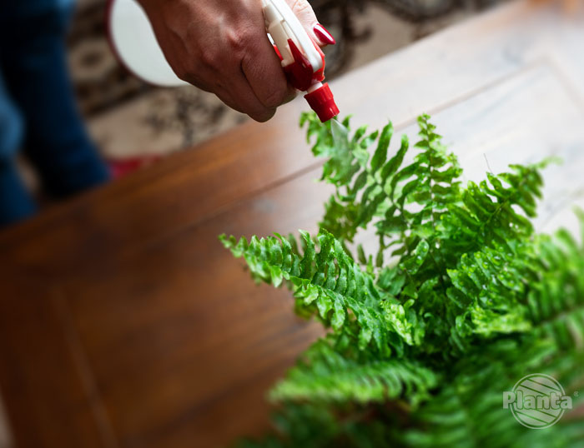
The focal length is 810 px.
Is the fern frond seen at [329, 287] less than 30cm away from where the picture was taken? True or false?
False.
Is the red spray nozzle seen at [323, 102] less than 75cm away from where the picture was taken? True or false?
True.
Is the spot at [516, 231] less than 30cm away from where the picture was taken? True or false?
False.
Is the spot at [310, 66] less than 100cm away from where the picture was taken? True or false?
True.
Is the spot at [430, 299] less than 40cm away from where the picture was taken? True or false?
False.
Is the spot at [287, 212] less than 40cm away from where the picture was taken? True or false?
False.
